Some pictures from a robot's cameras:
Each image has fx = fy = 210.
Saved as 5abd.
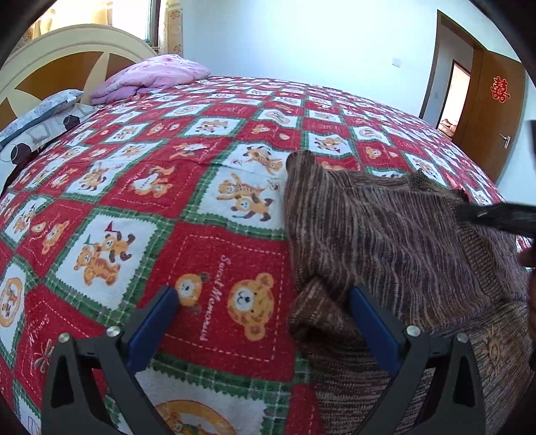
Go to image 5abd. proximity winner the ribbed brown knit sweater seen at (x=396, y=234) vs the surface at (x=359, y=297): The surface at (x=359, y=297)
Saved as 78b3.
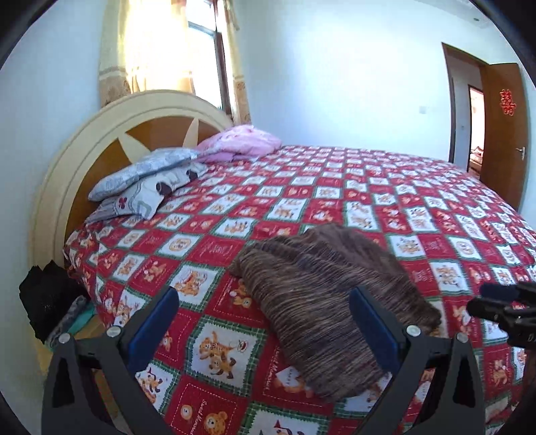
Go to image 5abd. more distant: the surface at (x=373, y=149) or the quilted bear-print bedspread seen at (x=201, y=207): The surface at (x=373, y=149)
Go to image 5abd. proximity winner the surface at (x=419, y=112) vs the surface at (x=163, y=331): The surface at (x=163, y=331)
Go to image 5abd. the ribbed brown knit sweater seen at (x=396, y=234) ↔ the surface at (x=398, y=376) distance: 12.1 cm
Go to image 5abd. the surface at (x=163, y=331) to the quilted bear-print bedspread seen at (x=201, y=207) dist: 10.1 cm
